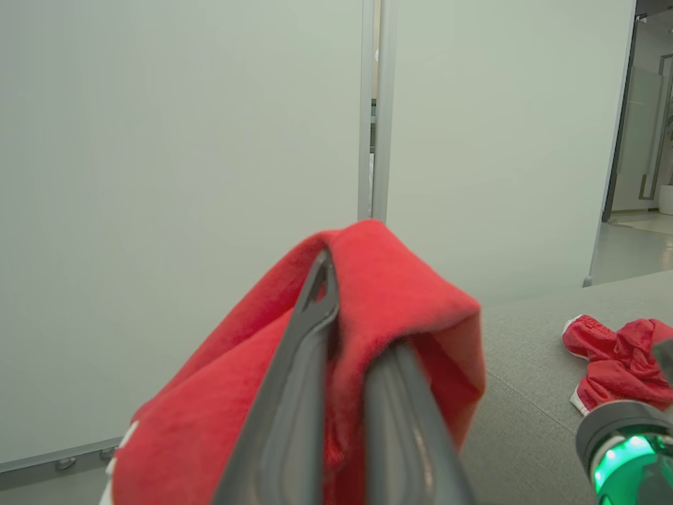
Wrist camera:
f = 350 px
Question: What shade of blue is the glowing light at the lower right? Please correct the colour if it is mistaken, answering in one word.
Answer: Green

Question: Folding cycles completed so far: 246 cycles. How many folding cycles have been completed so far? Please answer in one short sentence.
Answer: So far, 246 folding cycles have been completed.

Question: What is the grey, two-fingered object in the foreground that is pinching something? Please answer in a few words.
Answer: A robotic gripper

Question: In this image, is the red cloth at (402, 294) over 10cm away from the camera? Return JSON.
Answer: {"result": false}

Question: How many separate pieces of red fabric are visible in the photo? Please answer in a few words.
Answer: Two pieces

